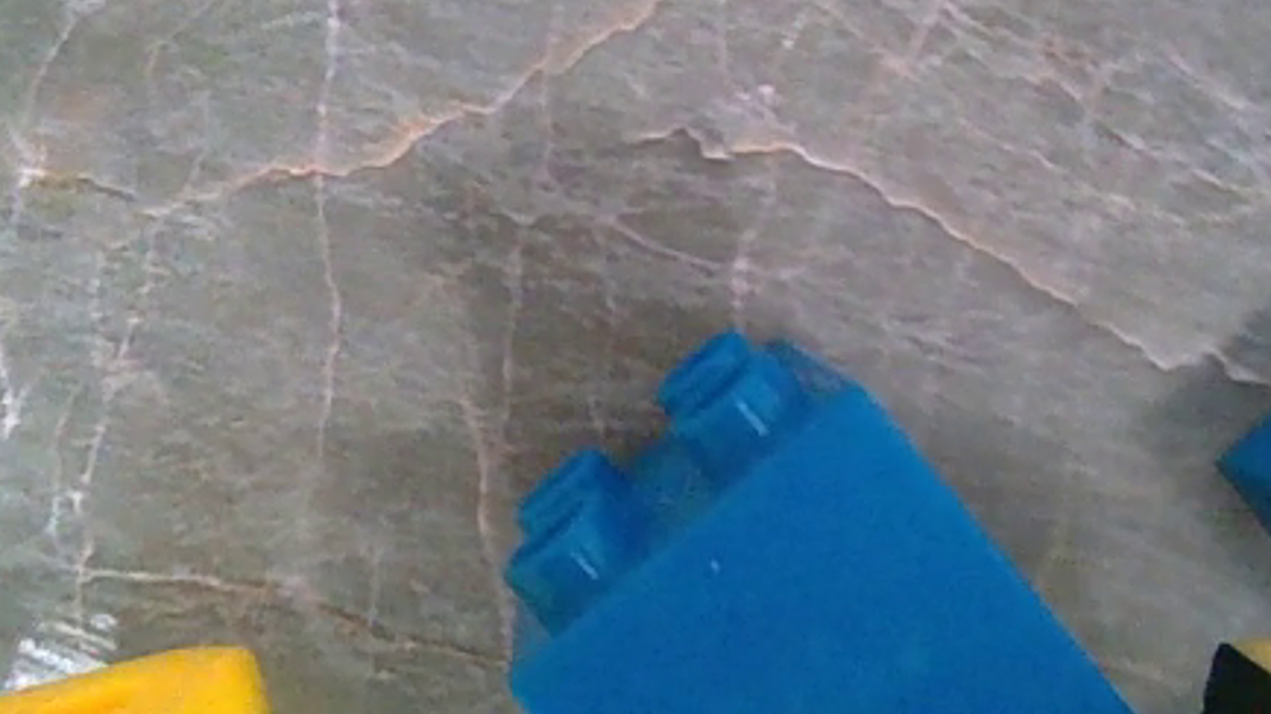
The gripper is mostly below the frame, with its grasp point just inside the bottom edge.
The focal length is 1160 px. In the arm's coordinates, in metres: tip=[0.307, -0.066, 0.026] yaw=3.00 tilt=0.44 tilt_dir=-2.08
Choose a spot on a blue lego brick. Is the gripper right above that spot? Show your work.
Blue lego brick: at (827, 683)
Spot straight below the gripper: (723, 703)
Error right in the picture ≈ 0.005 m
Error up in the picture ≈ 0.006 m
Picture right, in the arm's axes = (cos(yaw), sin(yaw)) = (cos(3.00), sin(3.00)) = (-0.990, 0.141)
Picture up, in the arm's axes = (-sin(yaw), cos(yaw)) = (-0.141, -0.990)
Move = error right * picture right + error up * picture up = 0.005 * (-0.990, 0.141) + 0.006 * (-0.141, -0.990) = (-0.006, -0.005) m
New position = tip + move = (0.307, -0.066) + (-0.006, -0.005) = (0.301, -0.071) m
Length of the move = sqrt((-0.006)^2 + (-0.005)^2) = 0.008 m
Lined up (within 0.02 m)? 0.008 < 0.02, so yes
